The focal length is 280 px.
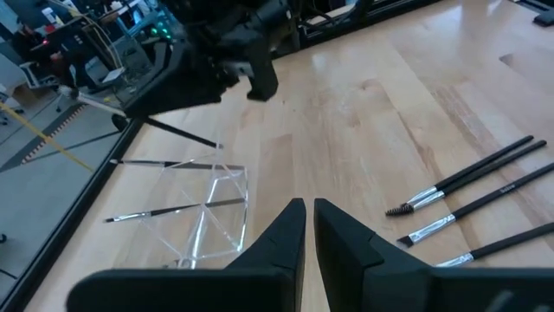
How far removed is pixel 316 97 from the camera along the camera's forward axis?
1.477 ft

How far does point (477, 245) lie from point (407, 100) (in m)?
0.21

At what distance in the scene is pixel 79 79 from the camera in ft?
13.38

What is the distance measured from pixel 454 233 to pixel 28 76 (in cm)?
561.0

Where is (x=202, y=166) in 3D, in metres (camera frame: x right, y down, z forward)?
(-0.115, 0.012, 0.424)

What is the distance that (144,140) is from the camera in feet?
1.86

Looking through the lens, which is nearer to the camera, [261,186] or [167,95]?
[167,95]

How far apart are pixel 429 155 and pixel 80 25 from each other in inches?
191.29

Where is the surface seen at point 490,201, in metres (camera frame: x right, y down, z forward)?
(0.178, 0.036, 0.234)

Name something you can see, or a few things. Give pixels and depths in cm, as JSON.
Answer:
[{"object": "tray", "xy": [216, 204], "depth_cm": 35.6}]

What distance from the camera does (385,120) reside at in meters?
0.35

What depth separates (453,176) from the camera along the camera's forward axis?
0.26 m

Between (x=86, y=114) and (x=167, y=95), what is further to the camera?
(x=86, y=114)

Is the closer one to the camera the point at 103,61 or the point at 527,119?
the point at 527,119

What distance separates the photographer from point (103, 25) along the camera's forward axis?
397.0cm

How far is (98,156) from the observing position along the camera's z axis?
2.63 metres

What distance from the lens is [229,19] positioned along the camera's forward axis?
0.25 m

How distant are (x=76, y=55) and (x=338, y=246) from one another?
16.548ft
